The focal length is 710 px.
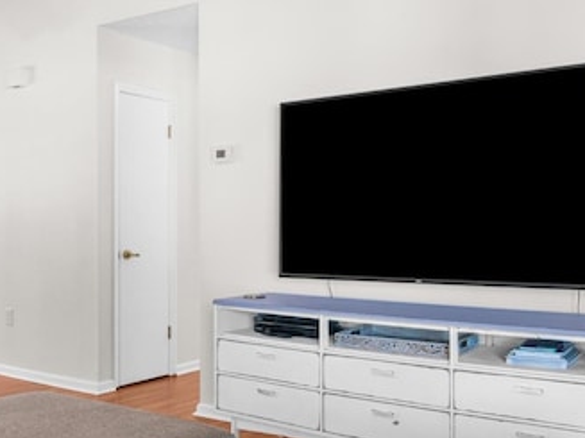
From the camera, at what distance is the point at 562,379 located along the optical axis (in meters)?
2.45

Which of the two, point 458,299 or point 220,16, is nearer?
point 458,299

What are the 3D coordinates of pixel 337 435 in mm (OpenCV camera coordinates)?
(192, 927, 2985)

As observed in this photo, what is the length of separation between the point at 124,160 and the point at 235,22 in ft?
4.60

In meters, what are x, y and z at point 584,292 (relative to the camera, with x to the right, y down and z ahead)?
(1.19, 0.30, 2.84)

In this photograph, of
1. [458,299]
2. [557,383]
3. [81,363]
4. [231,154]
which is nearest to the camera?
[557,383]

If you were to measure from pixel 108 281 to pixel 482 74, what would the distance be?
2.83 meters

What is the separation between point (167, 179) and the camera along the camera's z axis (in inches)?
206

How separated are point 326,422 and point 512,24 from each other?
190cm

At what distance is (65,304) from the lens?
4.86 meters

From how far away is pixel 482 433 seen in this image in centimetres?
261

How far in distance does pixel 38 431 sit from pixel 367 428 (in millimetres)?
1317

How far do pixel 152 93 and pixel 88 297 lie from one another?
4.94 ft

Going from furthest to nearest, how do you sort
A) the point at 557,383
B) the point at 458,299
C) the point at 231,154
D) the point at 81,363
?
the point at 81,363
the point at 231,154
the point at 458,299
the point at 557,383

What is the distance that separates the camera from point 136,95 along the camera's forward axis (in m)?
4.99

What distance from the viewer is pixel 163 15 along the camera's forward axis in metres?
4.44

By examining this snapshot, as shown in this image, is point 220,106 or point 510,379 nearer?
point 510,379

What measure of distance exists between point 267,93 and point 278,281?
1011mm

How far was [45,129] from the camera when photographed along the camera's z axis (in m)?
5.01

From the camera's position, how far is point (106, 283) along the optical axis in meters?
4.75

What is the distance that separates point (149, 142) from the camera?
16.7ft

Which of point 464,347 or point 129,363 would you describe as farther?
point 129,363

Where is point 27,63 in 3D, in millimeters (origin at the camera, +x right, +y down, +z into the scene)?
(-1860, -1090, 5120)
